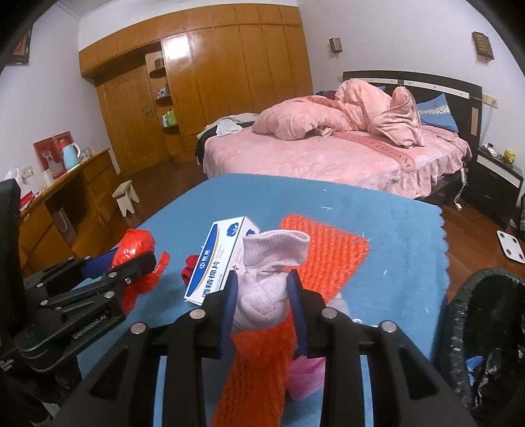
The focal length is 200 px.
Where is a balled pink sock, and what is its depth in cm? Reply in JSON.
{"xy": [266, 282], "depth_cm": 11.9}
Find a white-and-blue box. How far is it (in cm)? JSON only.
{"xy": [218, 259], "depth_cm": 20.6}
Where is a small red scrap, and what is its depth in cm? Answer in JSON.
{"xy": [189, 273], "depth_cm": 22.7}
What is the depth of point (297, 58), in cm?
255.9
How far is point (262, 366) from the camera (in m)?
0.126
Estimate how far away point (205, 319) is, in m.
0.074
